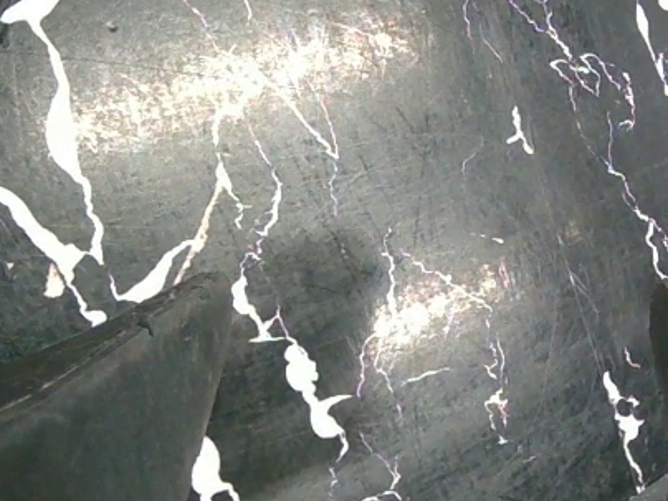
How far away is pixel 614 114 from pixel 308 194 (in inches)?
4.47

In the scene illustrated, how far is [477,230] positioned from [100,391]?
14.3cm

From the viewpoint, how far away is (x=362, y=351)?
210 millimetres

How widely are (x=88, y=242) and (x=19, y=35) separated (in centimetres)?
5.3

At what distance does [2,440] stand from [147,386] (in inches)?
1.43

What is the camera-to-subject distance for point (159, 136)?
0.637ft

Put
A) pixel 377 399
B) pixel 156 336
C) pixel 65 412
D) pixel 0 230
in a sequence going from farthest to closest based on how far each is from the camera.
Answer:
pixel 377 399, pixel 0 230, pixel 156 336, pixel 65 412

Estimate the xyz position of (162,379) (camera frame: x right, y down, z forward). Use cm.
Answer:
(-2.7, 2.1, 12.2)

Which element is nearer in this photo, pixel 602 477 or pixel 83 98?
pixel 83 98

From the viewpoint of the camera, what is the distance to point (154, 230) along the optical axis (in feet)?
0.636

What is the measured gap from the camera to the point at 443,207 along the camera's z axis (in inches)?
8.57

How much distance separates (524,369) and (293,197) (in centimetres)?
9.2

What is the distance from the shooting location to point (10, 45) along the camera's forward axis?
0.184 meters

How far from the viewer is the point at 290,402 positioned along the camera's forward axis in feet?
0.670

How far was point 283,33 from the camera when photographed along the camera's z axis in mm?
203

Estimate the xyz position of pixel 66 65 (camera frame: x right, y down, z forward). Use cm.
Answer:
(-6.6, -4.7, 18.8)

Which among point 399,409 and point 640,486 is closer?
point 399,409

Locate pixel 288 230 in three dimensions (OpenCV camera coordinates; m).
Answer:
(-0.012, -0.006, 0.204)

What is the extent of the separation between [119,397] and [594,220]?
0.176 meters

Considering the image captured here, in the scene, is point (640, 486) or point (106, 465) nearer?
point (106, 465)

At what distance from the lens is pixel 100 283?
0.625 feet

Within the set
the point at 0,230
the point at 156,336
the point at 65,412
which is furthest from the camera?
the point at 0,230

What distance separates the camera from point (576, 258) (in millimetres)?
232
